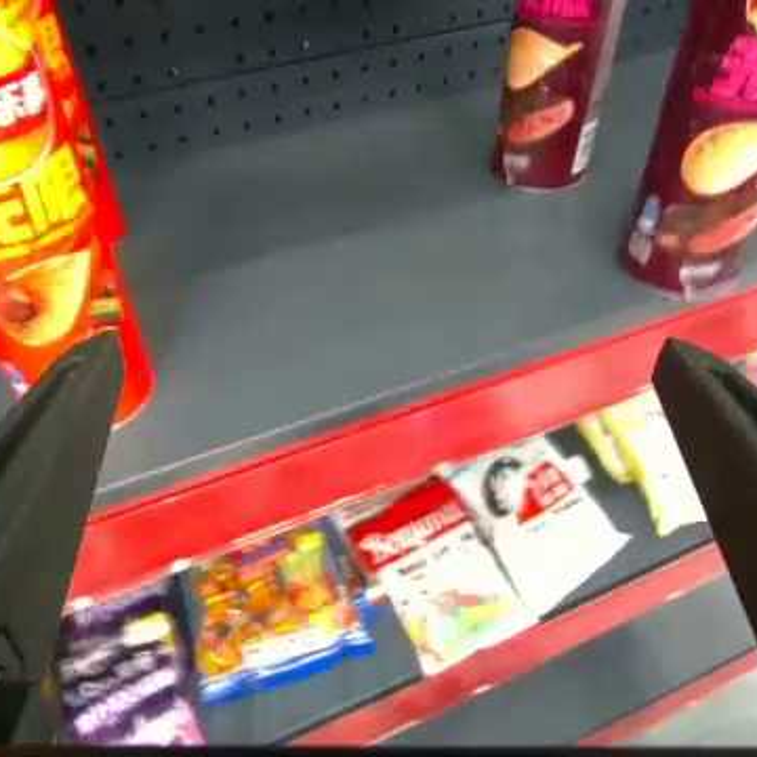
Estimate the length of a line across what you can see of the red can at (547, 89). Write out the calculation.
Actual size ≈ 5.9 cm
Opposite edges: (506, 81), (598, 99)
Apparent size = sqrt((598 - 506)^2 + (99 - 81)^2) = 94 px
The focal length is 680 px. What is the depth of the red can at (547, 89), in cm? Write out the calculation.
Distance from the camera = focal length * actual size / apparent size = 680 * 5.9 / 94 = 42.7 cm
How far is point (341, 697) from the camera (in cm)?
62.6
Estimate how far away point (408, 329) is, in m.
0.367
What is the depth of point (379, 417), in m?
0.330
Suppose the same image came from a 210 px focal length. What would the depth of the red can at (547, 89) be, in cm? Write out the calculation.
Distance from the camera = focal length * actual size / apparent size = 210 * 5.9 / 94 = 13.2 cm
